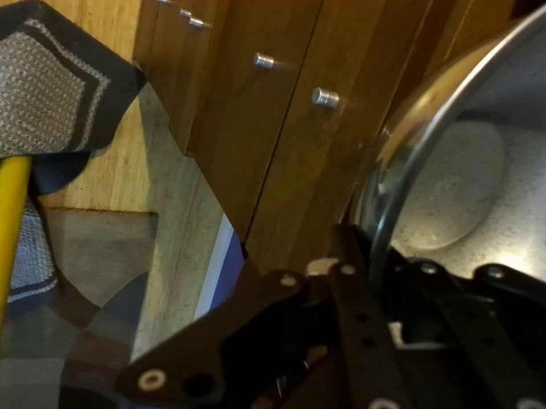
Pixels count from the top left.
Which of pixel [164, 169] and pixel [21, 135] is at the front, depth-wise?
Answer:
pixel [21, 135]
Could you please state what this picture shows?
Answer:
The picture shows a black gripper at a shiny metal bowl or pot, with brown wooden cabinets, a patterned grey rug or mat and part of a yellow pole also in view.
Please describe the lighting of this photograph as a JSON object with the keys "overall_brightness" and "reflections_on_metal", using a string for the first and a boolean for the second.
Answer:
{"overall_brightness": "dim", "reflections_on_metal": true}
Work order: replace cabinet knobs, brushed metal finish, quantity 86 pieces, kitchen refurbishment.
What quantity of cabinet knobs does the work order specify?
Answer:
86 pieces
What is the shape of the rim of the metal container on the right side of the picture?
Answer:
Curved, as part of a circle
